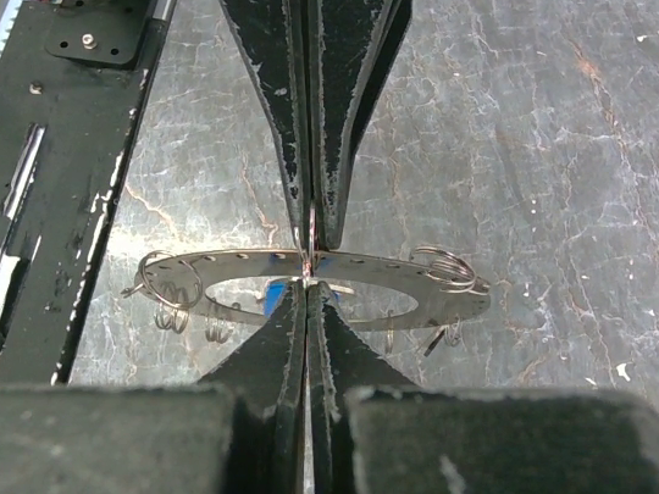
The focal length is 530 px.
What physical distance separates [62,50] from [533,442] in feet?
1.46

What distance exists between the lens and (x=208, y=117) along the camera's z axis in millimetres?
387

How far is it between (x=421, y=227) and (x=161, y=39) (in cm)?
24.9

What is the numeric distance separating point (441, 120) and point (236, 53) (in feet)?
0.55

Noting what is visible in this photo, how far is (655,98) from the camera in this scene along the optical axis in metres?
0.41

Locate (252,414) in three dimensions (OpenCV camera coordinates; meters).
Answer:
(-0.006, 0.013, 0.041)

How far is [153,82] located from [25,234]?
0.15 meters

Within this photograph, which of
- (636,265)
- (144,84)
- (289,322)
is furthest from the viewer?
(144,84)

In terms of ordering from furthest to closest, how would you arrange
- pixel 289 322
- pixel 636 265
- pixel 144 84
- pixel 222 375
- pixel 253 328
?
1. pixel 144 84
2. pixel 636 265
3. pixel 253 328
4. pixel 289 322
5. pixel 222 375

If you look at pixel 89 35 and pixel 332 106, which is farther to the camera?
pixel 89 35

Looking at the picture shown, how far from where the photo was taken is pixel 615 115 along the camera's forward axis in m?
0.40

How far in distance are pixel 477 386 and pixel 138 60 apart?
339 mm

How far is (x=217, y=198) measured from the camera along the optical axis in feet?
1.21

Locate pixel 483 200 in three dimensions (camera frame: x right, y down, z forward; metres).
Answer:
(0.109, -0.033, 0.376)

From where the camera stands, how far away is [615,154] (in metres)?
0.39

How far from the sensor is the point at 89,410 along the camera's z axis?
0.03 meters

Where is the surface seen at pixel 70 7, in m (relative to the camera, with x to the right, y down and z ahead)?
(-0.203, -0.187, 0.399)

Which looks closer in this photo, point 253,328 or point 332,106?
point 332,106

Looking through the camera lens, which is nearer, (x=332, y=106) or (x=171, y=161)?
(x=332, y=106)

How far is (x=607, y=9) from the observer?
43.1cm

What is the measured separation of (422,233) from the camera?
0.37 metres

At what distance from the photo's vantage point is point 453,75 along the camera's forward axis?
0.41 metres

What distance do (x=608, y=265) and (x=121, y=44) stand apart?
0.39 metres
